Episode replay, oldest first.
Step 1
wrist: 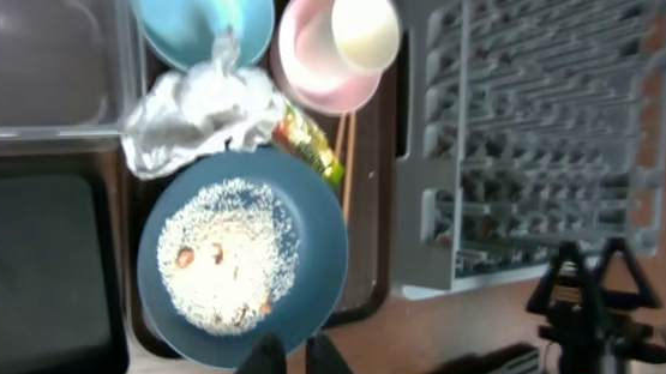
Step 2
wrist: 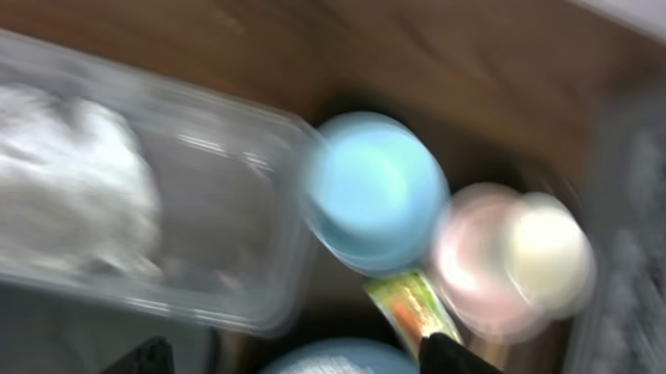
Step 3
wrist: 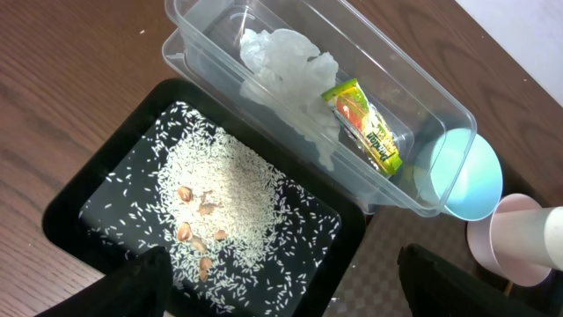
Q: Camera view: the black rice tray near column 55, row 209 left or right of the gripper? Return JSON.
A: {"result": "left"}
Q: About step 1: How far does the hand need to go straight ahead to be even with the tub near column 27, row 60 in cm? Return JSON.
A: {"result_cm": 24.5}
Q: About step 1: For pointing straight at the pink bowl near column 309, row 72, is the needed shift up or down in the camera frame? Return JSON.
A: {"result": "up"}
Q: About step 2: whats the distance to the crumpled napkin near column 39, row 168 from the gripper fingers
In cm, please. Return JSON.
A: {"result_cm": 27.5}
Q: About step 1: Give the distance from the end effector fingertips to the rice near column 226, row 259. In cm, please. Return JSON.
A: {"result_cm": 29.8}
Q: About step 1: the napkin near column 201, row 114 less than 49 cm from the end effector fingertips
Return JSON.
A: {"result": true}
